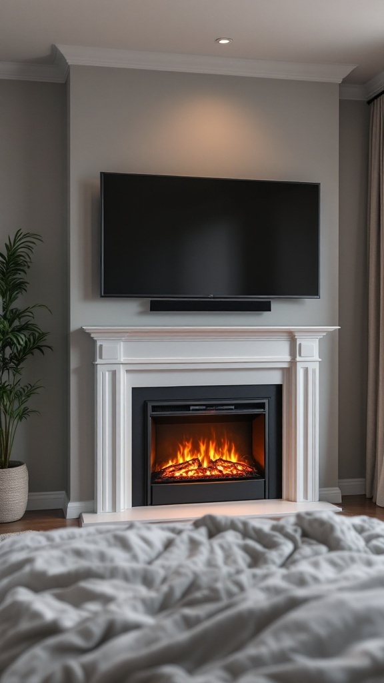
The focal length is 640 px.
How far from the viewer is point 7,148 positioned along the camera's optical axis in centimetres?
426

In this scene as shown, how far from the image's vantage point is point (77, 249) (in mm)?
4051

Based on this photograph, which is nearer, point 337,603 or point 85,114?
point 337,603

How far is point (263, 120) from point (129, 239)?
1249mm

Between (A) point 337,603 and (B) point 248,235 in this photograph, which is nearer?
(A) point 337,603

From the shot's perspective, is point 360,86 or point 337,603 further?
point 360,86

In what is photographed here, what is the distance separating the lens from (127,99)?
13.5 ft

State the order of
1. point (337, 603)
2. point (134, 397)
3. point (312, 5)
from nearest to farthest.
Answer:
point (337, 603) → point (312, 5) → point (134, 397)

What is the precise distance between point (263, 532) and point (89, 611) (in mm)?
569

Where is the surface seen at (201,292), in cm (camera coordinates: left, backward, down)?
(-6, -417, -32)

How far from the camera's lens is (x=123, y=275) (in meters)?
4.04

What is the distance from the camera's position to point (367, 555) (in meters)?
1.54

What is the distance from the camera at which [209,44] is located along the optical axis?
3.95 meters

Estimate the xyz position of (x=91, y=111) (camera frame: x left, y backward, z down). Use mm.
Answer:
(642, -4059, -1460)

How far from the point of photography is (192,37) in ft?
12.6

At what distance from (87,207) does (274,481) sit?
220 cm

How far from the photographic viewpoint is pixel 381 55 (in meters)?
4.16

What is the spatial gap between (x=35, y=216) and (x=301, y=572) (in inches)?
136

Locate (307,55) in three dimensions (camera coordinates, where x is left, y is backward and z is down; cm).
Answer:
(-75, -415, -186)

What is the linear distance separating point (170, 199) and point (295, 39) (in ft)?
4.03

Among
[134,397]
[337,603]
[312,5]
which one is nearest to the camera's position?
[337,603]

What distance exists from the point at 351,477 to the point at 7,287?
2824 millimetres

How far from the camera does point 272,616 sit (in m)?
1.20
